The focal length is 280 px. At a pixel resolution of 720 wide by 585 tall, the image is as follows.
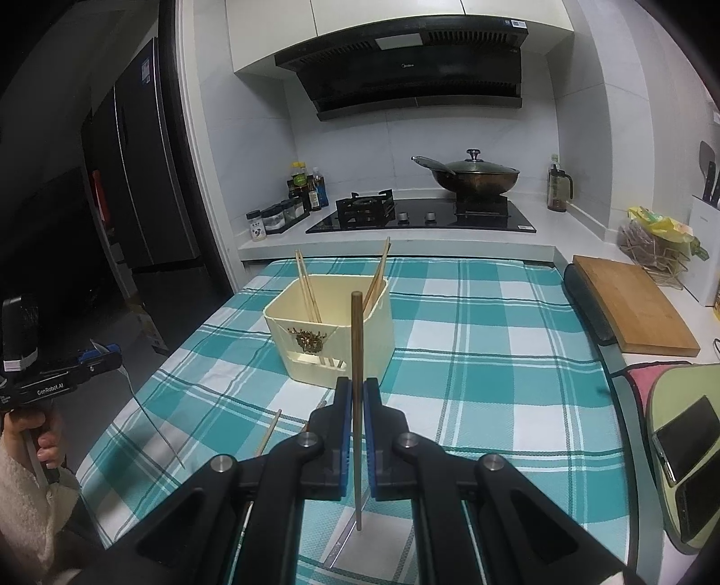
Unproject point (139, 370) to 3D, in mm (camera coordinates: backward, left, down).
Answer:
(-1701, 1753, 474)

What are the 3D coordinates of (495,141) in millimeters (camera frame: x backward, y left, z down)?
(-903, -595, -724)

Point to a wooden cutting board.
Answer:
[635, 306]

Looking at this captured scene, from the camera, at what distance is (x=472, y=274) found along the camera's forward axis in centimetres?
61.3

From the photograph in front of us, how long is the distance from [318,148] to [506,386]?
50.89 inches

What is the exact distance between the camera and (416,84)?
77.3cm

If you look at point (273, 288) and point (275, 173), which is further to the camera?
point (275, 173)

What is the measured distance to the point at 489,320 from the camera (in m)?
0.471

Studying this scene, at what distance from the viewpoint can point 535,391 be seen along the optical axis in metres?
0.318

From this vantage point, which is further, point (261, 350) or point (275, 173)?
point (275, 173)

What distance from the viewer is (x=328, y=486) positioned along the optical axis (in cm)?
6.1

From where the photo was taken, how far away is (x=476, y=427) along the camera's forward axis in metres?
0.303

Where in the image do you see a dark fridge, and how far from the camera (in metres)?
(135, 180), 0.845 metres

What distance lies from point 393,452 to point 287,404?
13.76 inches

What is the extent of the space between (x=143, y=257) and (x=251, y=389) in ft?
4.083

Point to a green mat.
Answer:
[673,393]

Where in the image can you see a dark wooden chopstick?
(357, 342)

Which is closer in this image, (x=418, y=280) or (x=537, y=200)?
(x=418, y=280)

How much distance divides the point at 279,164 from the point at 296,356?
3.437ft

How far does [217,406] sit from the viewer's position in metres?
0.397

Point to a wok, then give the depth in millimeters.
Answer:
(468, 176), 715 millimeters

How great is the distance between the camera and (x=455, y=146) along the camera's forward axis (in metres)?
0.984
